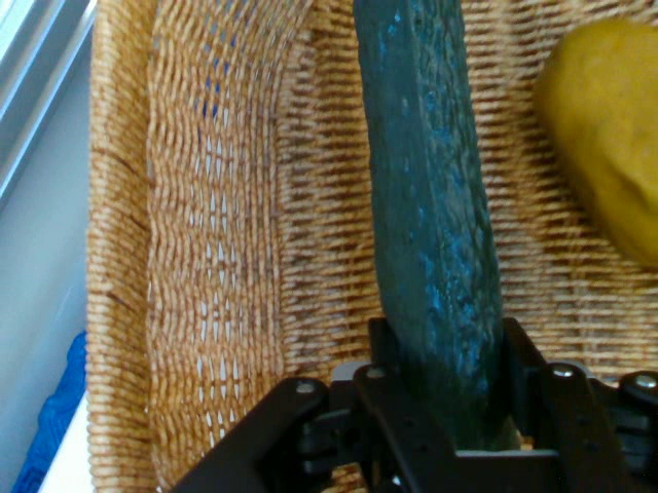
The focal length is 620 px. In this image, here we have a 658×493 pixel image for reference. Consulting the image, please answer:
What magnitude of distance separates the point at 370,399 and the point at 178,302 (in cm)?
10.4

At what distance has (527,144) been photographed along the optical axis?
243mm

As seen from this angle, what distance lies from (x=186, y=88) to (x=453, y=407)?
0.147 m

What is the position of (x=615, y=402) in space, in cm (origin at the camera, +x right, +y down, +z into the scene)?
(6.2, 3.4, 13.7)

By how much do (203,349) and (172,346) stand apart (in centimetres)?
1.3

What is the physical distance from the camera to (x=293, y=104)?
253 millimetres

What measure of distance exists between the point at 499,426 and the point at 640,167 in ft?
0.286

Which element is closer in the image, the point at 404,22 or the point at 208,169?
the point at 404,22

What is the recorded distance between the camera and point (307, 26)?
10.17 inches

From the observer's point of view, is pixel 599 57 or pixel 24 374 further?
pixel 24 374

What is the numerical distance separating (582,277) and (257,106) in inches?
5.53

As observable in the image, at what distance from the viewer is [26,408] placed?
464mm

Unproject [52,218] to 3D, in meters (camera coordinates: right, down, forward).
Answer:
(-0.180, -0.018, 0.408)

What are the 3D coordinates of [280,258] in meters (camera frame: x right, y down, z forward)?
(-0.019, 0.005, 0.237)

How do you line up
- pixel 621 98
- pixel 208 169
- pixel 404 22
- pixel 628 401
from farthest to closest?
pixel 208 169
pixel 621 98
pixel 404 22
pixel 628 401

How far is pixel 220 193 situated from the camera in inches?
9.12

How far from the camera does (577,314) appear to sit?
23.0 centimetres

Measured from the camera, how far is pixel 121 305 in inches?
7.22

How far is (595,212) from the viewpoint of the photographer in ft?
0.660

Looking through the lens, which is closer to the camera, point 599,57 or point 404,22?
point 404,22

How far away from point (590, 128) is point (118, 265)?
0.483 ft

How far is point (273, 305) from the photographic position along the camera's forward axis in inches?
9.11

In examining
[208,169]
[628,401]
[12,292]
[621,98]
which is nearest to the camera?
[628,401]
